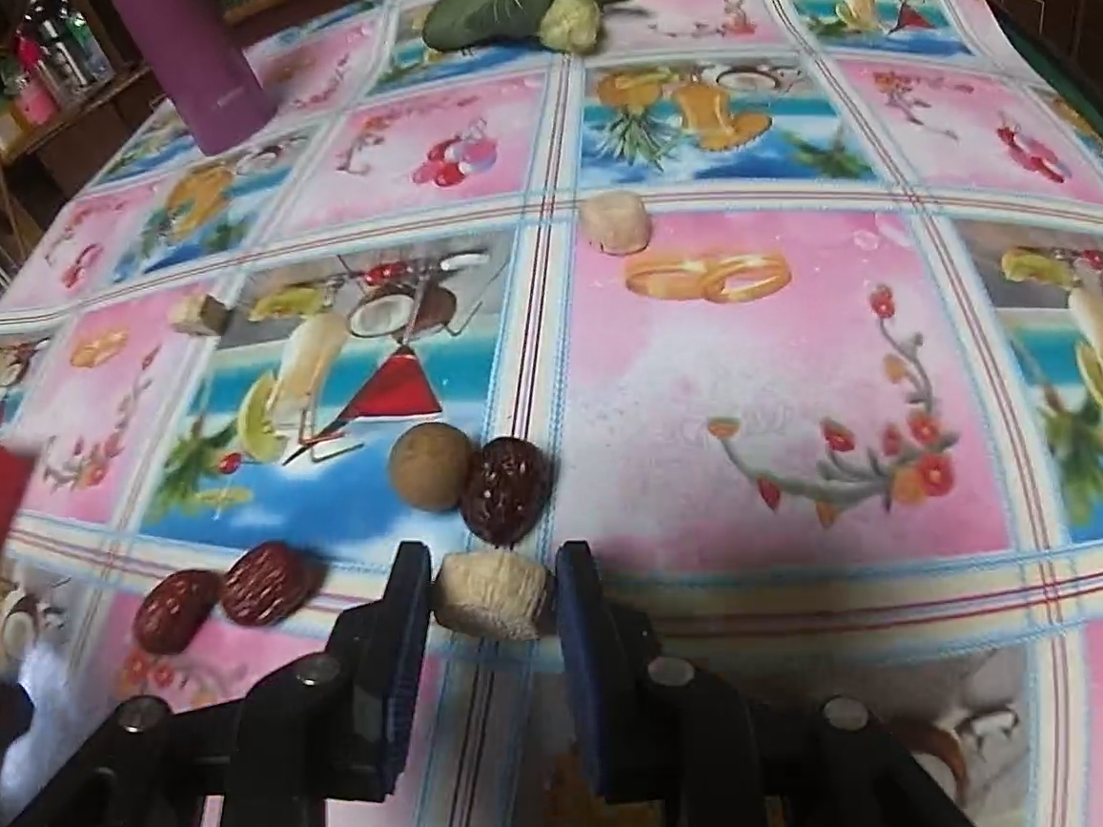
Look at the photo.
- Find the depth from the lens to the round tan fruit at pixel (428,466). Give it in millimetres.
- I'd estimate 142 millimetres.
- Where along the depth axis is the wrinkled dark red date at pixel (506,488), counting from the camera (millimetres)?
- Estimated at 136 millimetres.
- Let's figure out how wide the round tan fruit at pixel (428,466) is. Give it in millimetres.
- My estimate is 21 millimetres.
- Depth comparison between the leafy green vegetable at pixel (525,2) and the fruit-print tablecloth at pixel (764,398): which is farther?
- I think the leafy green vegetable.
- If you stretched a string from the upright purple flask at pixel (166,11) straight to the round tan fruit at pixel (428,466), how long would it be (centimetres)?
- My estimate is 36.6 centimetres.
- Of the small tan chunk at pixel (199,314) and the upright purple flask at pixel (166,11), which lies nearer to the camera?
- Should be the small tan chunk.
